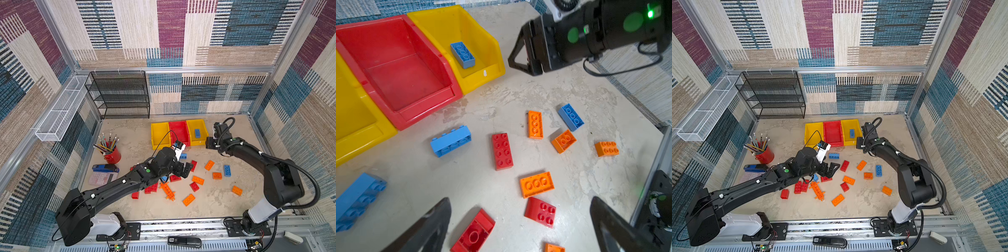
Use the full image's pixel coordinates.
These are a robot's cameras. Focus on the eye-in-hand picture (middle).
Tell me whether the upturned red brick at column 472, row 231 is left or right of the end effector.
left
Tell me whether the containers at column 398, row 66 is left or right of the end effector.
left
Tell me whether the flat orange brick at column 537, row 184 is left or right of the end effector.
right
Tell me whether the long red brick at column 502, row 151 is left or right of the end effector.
left
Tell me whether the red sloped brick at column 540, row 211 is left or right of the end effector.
right
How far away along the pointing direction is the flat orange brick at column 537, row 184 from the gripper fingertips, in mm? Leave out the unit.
130
